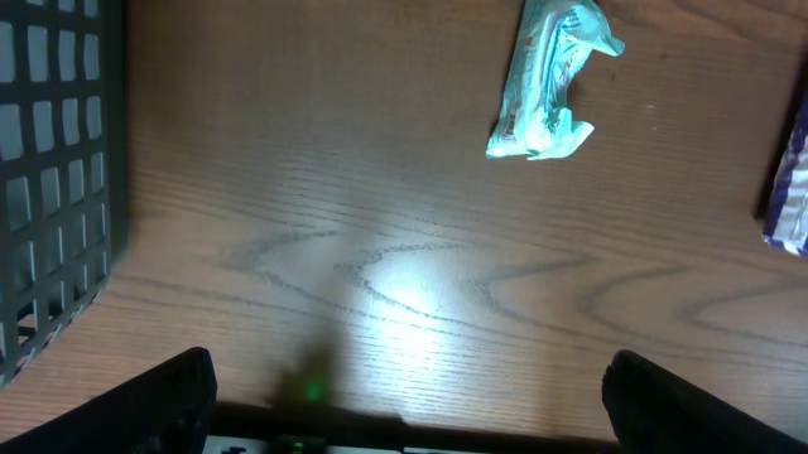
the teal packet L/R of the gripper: right
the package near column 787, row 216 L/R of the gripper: right
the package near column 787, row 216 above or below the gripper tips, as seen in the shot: above
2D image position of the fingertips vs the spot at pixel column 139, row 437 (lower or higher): higher
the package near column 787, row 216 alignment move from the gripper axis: right 0.288 m and down 0.055 m
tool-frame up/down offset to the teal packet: up 0.071 m
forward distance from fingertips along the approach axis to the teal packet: 0.204 m
